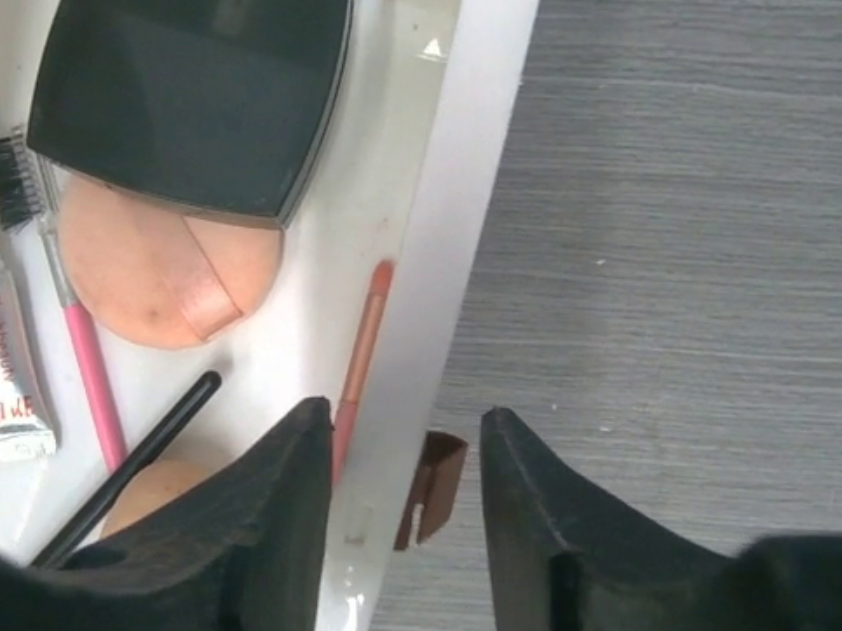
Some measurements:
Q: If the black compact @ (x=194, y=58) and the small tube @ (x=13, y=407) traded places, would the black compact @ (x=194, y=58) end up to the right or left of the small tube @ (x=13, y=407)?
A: left
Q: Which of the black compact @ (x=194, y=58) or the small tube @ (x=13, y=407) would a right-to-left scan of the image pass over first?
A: the black compact
